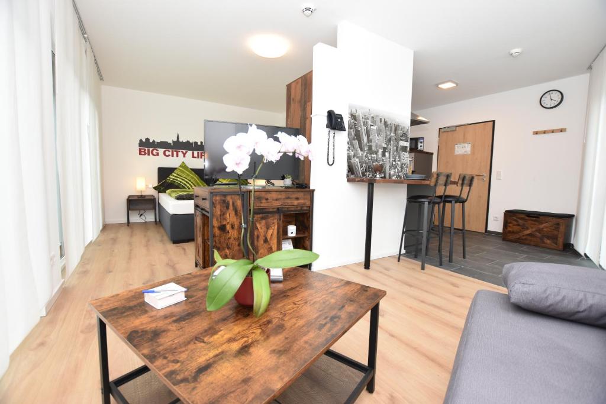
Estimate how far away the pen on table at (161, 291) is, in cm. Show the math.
Endpoints: (142, 291), (185, 290)
Actual size ≈ 15.8 cm
Size in the image = √((185 − 142)² + (291 − 290)²) = 43 px
Focal length ≈ 270 px
Depth = focal length × actual size / size in the image = 270 × 15.8 / 43 = 99.2 cm
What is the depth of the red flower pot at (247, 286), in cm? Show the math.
Endpoints: (268, 269), (246, 306)
Actual size ≈ 15.3 cm
Size in the image = √((268 − 246)² + (306 − 269)²) = 43 px
Depth = focal length × actual size / size in the image = 270 × 15.3 / 43 = 96.1 cm
